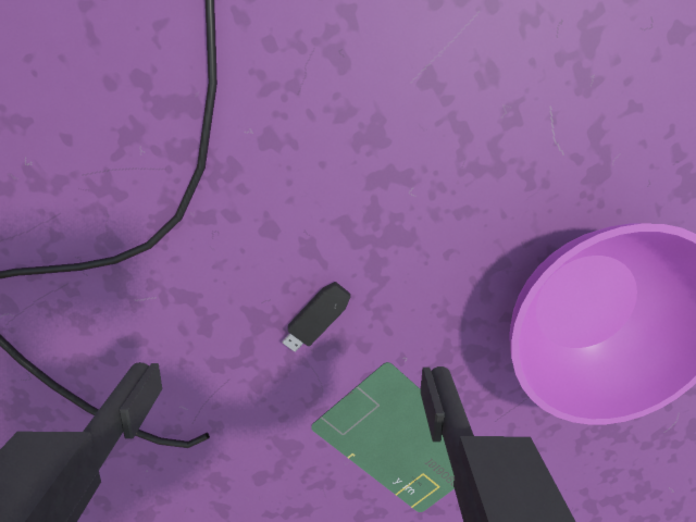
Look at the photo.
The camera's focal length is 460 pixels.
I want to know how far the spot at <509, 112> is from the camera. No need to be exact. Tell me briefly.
In camera coordinates, the spot at <509, 112> has a depth of 18 cm.
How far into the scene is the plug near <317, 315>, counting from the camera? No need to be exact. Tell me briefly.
The distance from the camera to the plug near <317, 315> is 20 cm.
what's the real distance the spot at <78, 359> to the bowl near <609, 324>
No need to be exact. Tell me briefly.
The real-world distance between the spot at <78, 359> and the bowl near <609, 324> is approximately 25 cm.
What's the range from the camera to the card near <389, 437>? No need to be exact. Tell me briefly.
Measured from the camera, the card near <389, 437> is 23 cm away.
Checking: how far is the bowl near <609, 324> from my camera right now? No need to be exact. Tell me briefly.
From the lens, the bowl near <609, 324> is about 21 cm away.
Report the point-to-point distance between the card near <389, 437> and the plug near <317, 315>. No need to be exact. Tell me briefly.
From the card near <389, 437> to the plug near <317, 315> it is 8 cm.
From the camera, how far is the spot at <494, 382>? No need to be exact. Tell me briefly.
The distance from the camera to the spot at <494, 382> is 23 cm.
